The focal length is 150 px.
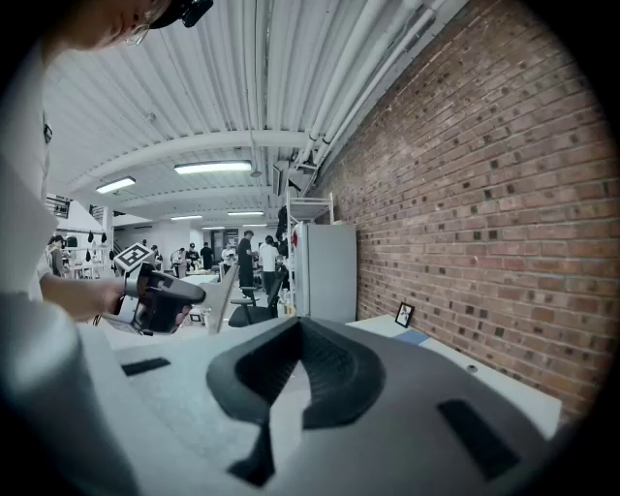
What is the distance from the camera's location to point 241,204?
4026mm

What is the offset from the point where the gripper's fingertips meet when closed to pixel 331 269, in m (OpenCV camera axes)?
(0.268, 0.144, 1.204)

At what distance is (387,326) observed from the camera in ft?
2.709

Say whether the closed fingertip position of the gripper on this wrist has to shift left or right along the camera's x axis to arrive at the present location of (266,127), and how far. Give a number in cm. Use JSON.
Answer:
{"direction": "left", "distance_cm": 48.3}

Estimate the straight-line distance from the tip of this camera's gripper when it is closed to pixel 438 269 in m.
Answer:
0.916

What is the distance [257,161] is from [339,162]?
1.524m

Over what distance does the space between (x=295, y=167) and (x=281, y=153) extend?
0.393 m

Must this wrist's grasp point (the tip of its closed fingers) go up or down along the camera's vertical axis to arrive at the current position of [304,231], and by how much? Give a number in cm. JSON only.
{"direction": "up", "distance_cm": 20.2}

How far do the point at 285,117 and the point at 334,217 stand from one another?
4.846 ft

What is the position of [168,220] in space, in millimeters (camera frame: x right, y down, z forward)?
(-4159, -861, 3525)

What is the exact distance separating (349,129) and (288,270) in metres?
1.806

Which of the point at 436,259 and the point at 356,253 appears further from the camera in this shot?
the point at 356,253

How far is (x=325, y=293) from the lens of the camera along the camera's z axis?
1.299 meters

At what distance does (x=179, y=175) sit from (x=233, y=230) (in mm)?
1909

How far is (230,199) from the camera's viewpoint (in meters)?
3.744

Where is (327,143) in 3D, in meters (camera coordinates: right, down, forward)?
(0.285, -1.201, 1.462)

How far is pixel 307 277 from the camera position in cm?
126.5

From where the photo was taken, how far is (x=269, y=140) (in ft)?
5.479

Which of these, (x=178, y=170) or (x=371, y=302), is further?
(x=178, y=170)

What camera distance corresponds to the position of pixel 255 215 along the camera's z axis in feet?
12.765

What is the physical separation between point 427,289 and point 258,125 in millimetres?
2415

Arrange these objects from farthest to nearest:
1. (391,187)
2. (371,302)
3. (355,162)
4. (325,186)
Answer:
(325,186) > (355,162) > (371,302) > (391,187)

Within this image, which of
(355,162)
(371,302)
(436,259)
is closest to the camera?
(436,259)

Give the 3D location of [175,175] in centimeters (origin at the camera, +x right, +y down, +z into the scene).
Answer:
(-278.0, -158.6, 240.2)

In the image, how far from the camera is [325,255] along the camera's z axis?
4.255ft

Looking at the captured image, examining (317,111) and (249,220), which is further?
(249,220)

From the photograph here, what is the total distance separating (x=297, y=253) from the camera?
56.46 inches
